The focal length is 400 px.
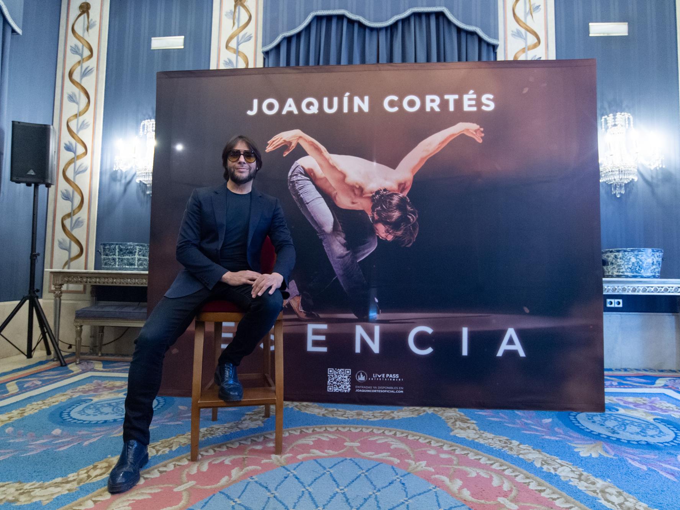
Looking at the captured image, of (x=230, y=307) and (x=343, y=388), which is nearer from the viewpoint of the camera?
(x=230, y=307)

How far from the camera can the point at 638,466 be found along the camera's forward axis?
5.50 feet

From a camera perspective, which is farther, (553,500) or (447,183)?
(447,183)

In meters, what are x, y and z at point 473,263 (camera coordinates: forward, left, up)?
(2.45, -0.83, -0.05)

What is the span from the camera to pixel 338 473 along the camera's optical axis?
62.3 inches

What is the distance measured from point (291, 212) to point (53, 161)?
2410mm

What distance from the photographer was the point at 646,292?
2.98m

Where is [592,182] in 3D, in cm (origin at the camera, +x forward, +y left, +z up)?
(240, -153, 44)

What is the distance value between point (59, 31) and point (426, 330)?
190 inches

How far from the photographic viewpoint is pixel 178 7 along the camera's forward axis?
413 centimetres

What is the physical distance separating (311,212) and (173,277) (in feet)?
3.23

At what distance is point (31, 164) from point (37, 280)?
4.32 feet

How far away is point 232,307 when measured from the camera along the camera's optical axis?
6.11ft

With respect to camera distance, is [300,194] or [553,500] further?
[300,194]

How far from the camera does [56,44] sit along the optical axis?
4.17 meters

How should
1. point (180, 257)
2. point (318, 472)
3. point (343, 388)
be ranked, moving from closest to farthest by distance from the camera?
point (318, 472), point (180, 257), point (343, 388)

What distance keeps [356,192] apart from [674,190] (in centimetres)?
307

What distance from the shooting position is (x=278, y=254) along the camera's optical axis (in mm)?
2006

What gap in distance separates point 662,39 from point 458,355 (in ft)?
12.0

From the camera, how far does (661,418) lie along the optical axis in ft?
7.43

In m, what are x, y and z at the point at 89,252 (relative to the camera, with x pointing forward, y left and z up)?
(4.01, 2.53, 0.03)

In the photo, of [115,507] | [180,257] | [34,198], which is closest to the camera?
[115,507]

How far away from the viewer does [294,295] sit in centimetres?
251
